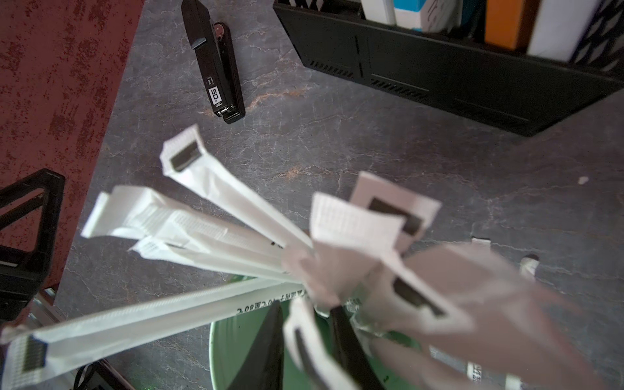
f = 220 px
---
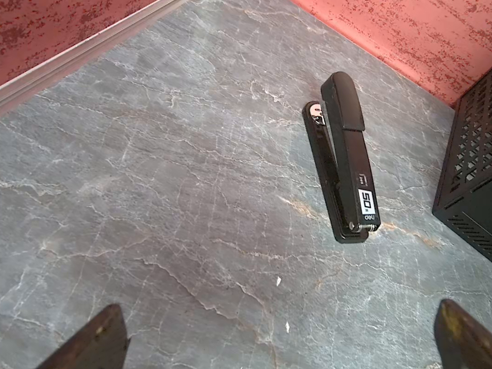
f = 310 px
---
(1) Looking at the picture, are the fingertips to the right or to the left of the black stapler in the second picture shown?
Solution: left
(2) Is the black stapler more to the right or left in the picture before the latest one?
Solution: left
